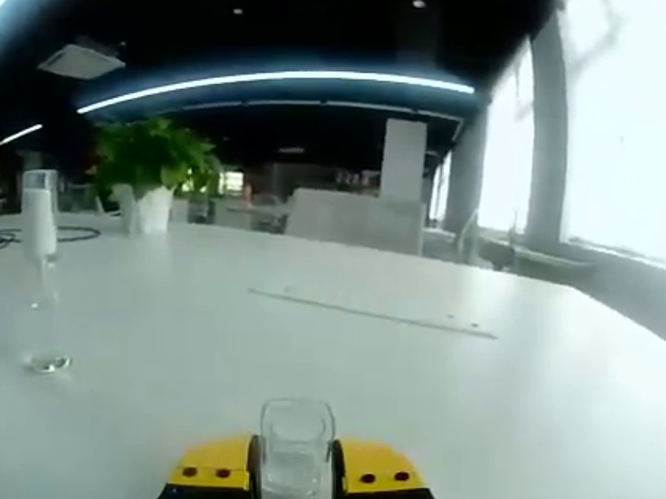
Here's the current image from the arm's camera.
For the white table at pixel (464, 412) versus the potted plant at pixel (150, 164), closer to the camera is the white table.
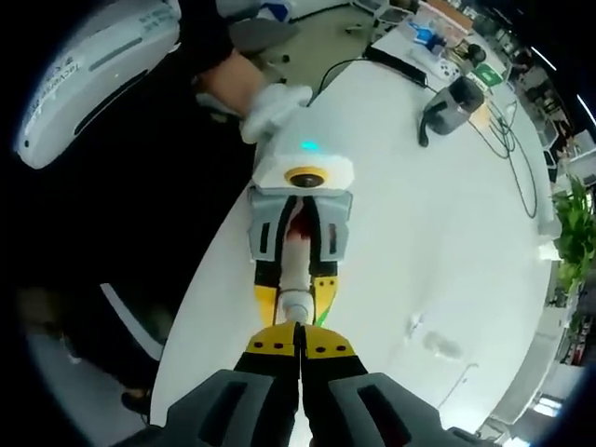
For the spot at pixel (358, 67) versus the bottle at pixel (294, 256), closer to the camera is the bottle at pixel (294, 256).
